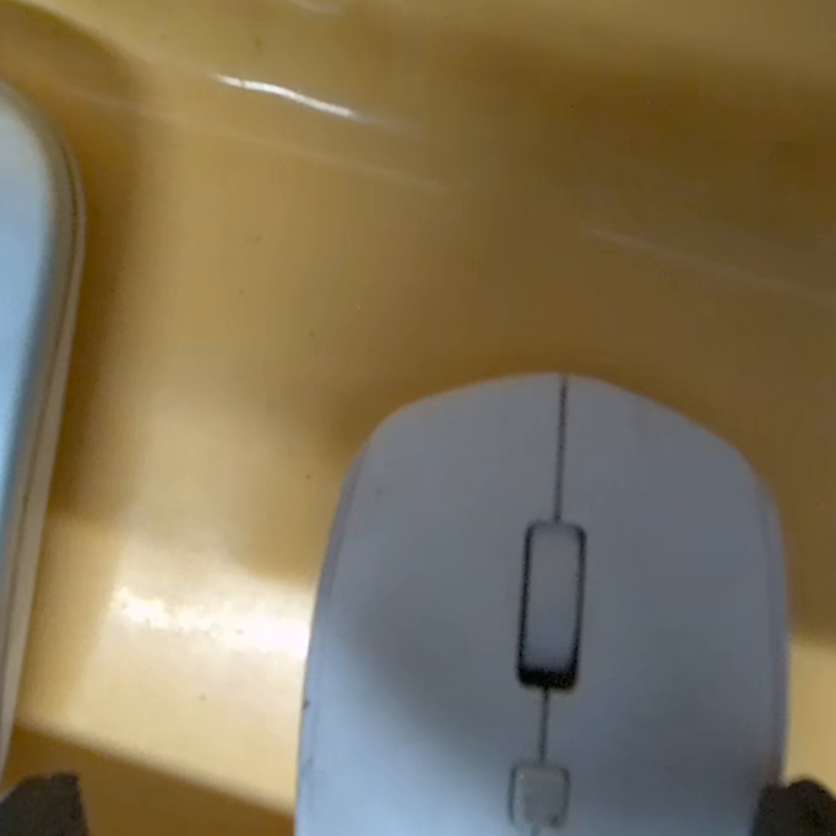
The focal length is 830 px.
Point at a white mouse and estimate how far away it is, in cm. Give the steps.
Location: (548, 660)
Edge pixels: (303, 725), (780, 761)
Span in pixels = sqrt((780 - 303)^2 + (761 - 725)^2) = 478 px
Physical span: about 5.5 cm
Distance = focal length * physical span / span in pixels = 830 * 5.5 / 478 = 9.6 cm
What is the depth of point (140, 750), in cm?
13.3
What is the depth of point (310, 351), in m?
0.115
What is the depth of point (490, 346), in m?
0.112
